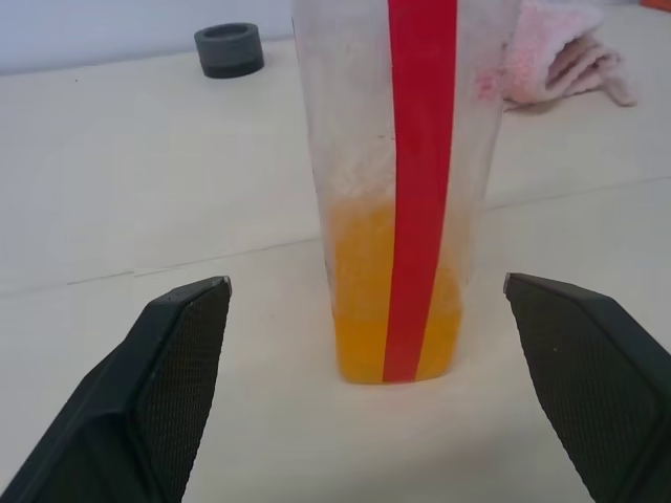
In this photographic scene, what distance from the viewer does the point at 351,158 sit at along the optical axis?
0.316 ft

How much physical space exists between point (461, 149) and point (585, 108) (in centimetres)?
25.6

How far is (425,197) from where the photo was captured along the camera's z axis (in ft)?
0.328

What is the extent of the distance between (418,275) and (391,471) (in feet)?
0.185

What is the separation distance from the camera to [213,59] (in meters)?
0.388

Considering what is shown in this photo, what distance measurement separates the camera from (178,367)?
0.230 ft

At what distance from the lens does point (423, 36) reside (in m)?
0.080

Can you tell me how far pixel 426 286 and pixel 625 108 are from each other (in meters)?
0.268

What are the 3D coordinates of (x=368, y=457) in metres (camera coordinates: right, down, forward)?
(0.008, 0.060, 0.121)

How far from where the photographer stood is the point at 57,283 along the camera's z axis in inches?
7.60

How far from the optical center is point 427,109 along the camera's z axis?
8.8 centimetres

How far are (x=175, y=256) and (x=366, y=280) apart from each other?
0.123 meters

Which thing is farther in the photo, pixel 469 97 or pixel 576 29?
pixel 576 29

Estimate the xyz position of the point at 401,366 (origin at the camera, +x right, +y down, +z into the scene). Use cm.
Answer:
(2.0, 3.7, 13.6)

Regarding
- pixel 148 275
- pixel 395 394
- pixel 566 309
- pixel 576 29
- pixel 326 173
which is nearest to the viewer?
pixel 566 309

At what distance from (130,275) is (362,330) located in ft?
0.411

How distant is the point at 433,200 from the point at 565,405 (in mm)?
51

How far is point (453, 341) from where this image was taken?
0.441 ft

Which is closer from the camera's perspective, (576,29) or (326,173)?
(326,173)

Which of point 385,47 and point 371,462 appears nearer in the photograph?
point 385,47

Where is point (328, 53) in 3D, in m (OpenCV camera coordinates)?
(-0.002, -0.041, 0.085)

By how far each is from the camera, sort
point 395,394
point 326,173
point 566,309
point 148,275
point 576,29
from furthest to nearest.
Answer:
point 576,29, point 148,275, point 395,394, point 326,173, point 566,309

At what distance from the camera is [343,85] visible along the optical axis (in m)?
0.088
